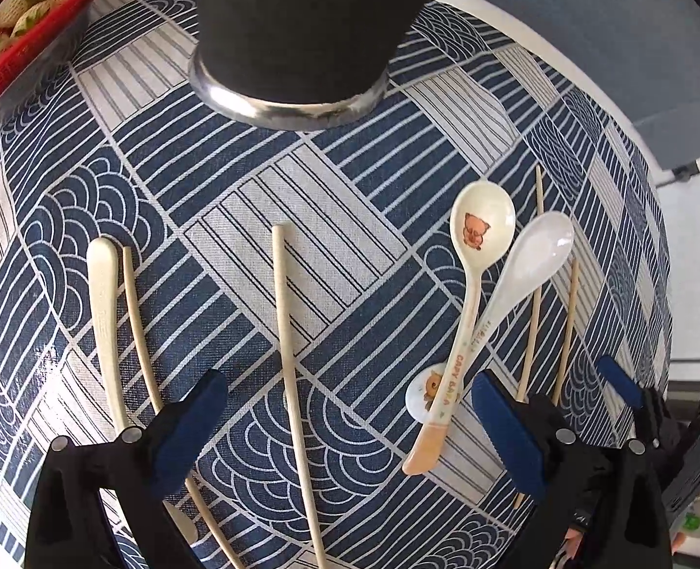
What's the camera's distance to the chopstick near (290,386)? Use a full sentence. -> Along the camera's viewing axis, the chopstick near (290,386) is 11.7 centimetres out.
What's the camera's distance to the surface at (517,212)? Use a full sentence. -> Along the camera's viewing axis, the surface at (517,212) is 16.8 centimetres out.
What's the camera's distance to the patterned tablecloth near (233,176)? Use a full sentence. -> Along the camera's viewing axis, the patterned tablecloth near (233,176) is 12.1 centimetres out.
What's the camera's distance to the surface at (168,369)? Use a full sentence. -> Along the camera's viewing axis, the surface at (168,369) is 10.5 centimetres out.
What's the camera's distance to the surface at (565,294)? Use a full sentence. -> Along the camera's viewing axis, the surface at (565,294) is 17.8 centimetres out.
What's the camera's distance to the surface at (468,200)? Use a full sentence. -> Along the camera's viewing axis, the surface at (468,200) is 14.1 centimetres out.
